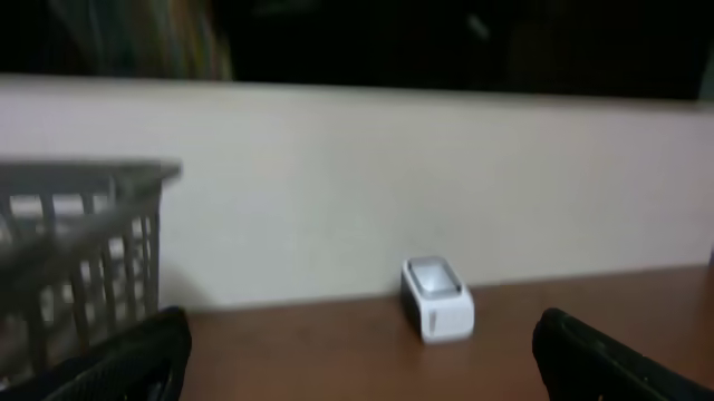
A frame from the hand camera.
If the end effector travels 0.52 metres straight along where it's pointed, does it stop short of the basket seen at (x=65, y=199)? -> no
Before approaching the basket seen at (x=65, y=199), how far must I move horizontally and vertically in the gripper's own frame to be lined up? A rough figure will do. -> left: 30 centimetres, down: 9 centimetres
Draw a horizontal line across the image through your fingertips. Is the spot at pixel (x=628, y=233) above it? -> yes
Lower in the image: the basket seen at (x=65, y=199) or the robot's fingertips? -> the robot's fingertips
